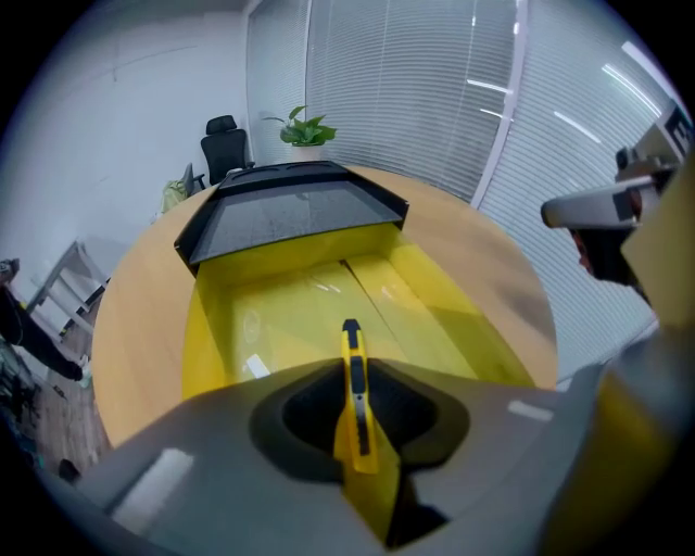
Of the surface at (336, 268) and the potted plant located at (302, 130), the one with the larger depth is the potted plant located at (302, 130).
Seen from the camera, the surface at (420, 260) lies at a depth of 14.6 cm.
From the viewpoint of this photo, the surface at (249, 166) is 139.8 cm away.
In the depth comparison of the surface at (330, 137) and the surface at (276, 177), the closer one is the surface at (276, 177).
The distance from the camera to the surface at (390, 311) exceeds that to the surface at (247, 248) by 3.2 cm.
